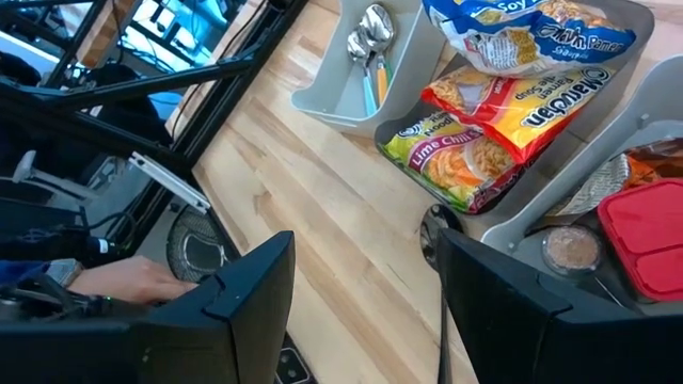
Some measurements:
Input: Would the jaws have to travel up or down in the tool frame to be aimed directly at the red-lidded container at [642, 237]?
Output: down
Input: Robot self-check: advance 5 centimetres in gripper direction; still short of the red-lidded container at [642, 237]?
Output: yep
